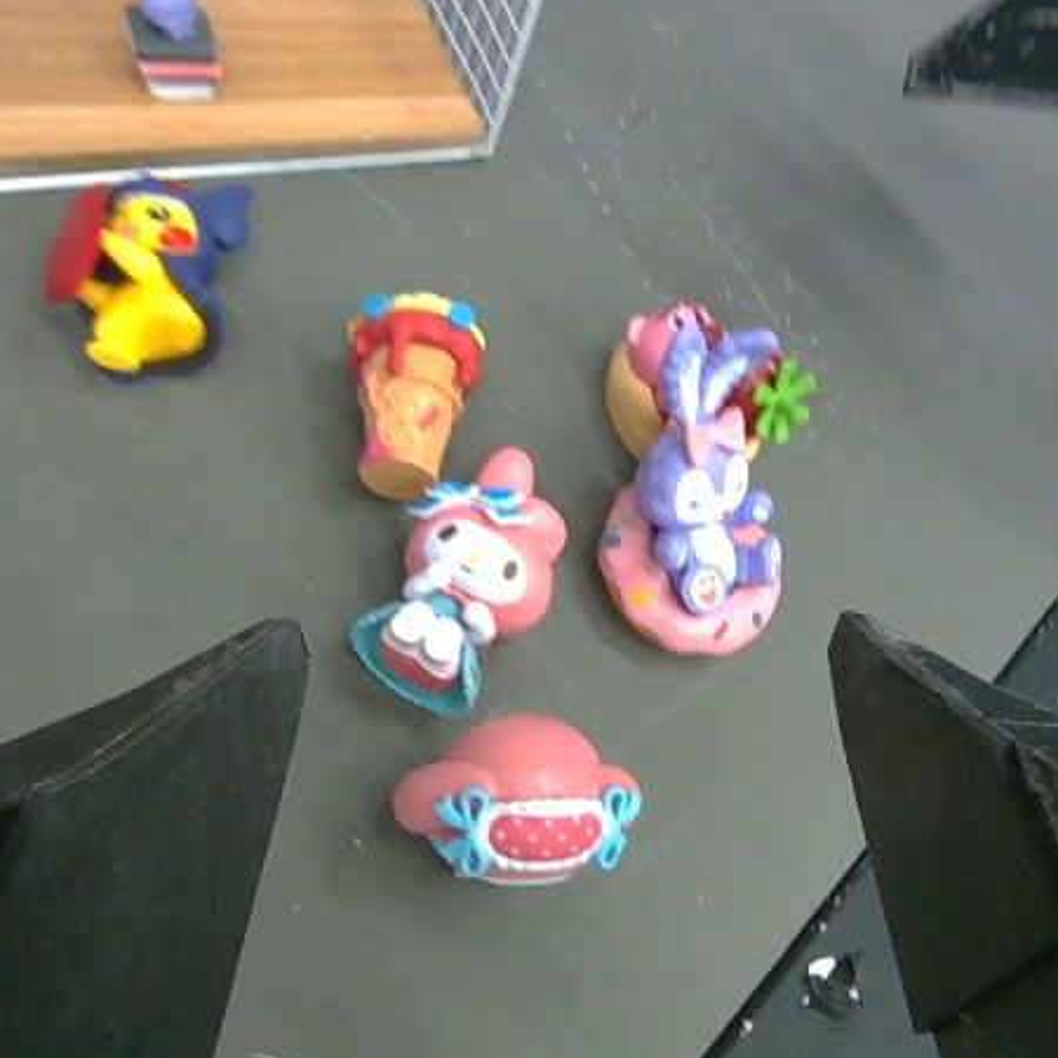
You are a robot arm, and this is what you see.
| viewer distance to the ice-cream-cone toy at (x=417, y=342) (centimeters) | 26.9 |
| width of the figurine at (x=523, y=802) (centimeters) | 4.0 |
